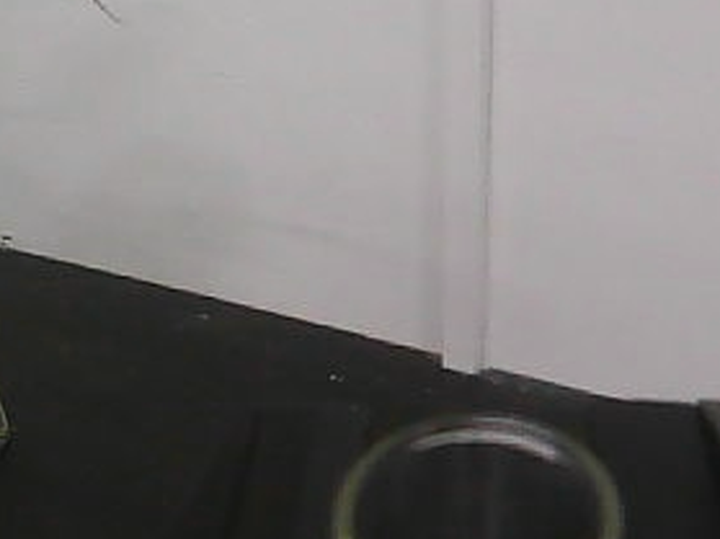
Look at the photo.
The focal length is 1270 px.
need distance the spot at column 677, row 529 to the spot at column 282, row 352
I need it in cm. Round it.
79 cm
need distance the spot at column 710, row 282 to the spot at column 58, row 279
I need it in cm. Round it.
49 cm
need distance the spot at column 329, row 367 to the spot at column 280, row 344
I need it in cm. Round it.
5 cm
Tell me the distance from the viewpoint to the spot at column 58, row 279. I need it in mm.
986 mm.
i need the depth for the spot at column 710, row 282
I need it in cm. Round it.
Looks like 74 cm.
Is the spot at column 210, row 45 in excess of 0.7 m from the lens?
Yep.
